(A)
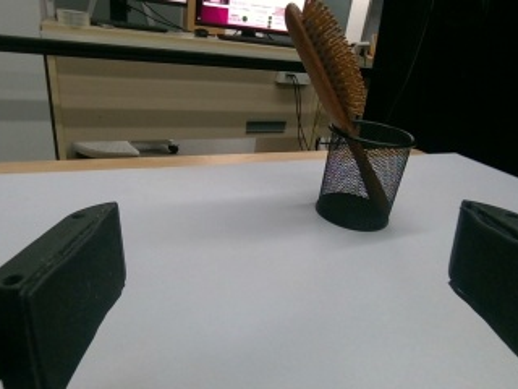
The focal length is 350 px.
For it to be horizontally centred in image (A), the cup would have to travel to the left.
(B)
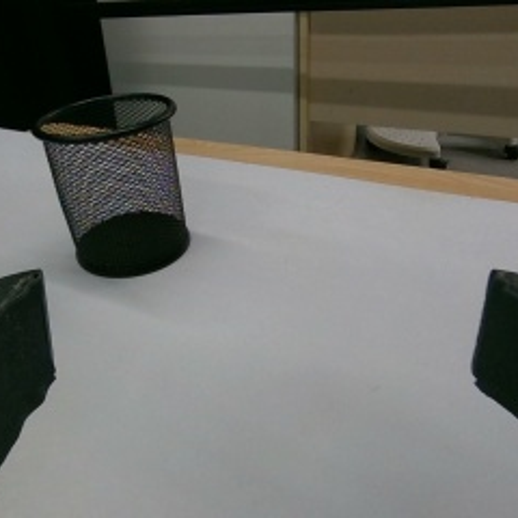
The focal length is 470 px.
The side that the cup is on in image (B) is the left.
